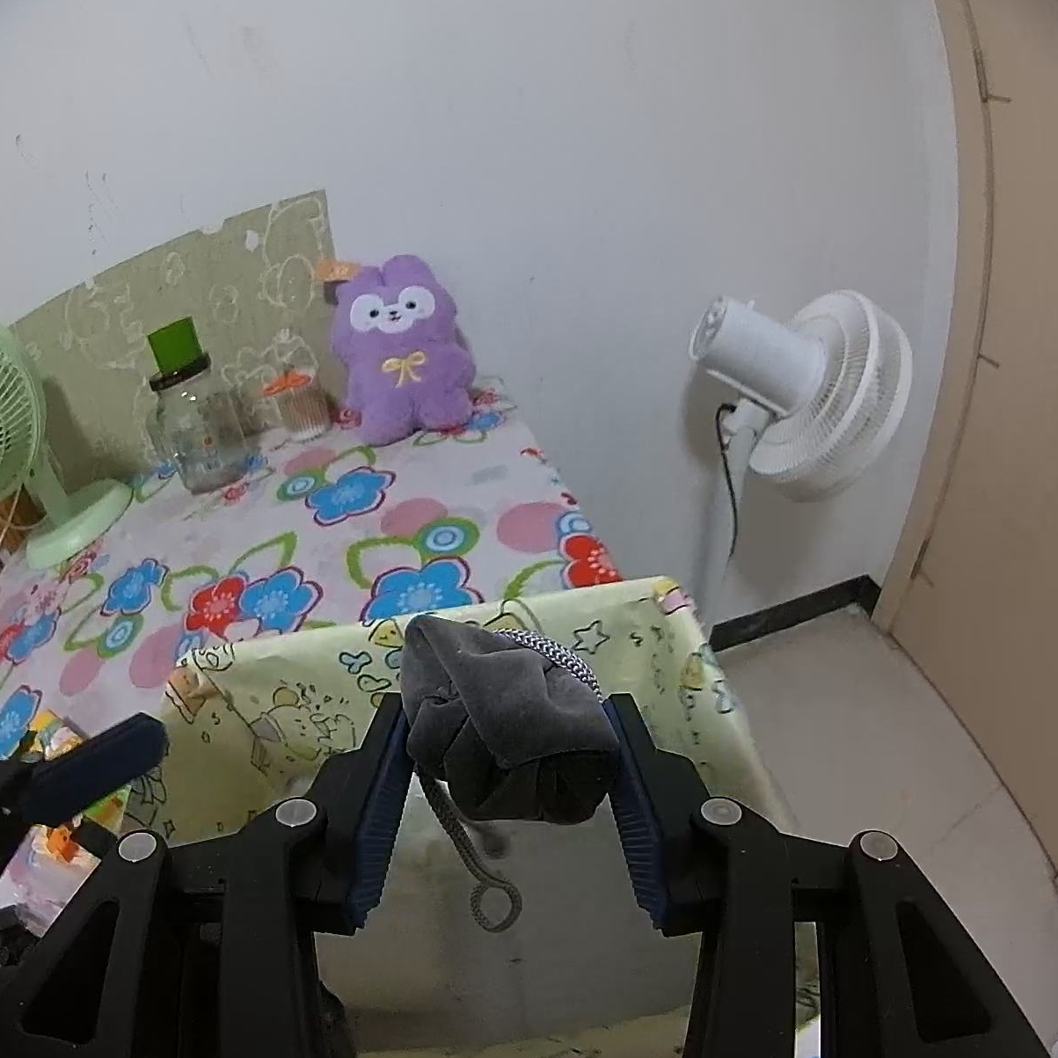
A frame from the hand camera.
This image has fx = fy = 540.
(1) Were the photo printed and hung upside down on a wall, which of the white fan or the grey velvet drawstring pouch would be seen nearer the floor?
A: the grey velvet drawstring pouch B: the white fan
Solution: B
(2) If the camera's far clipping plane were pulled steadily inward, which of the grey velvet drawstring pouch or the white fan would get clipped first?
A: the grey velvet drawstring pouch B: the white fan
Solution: B
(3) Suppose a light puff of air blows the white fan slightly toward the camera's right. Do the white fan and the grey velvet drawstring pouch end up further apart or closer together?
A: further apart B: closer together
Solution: A
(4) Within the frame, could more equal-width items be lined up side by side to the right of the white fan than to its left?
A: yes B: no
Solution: B
